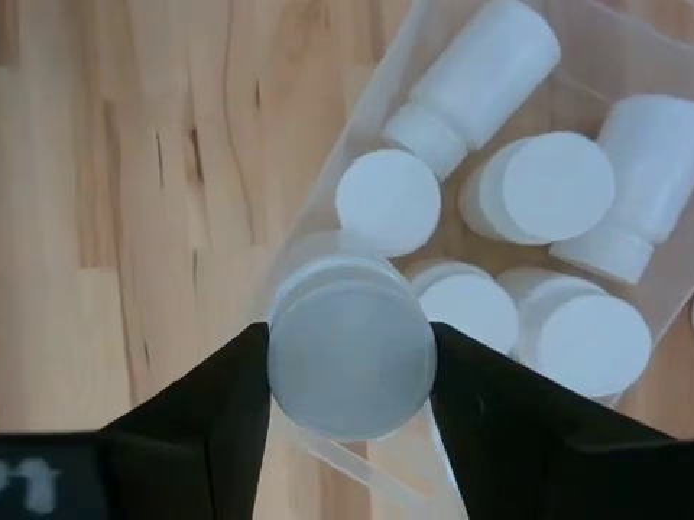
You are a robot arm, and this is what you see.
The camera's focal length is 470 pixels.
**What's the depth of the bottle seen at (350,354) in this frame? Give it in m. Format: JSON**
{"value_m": 0.097}

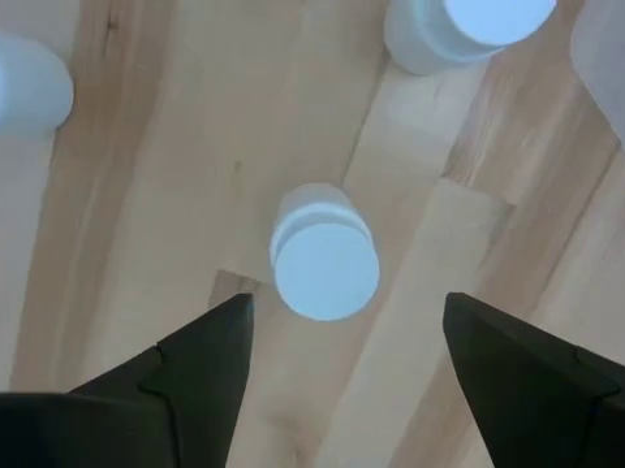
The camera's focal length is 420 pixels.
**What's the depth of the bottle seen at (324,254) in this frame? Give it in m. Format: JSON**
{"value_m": 0.140}

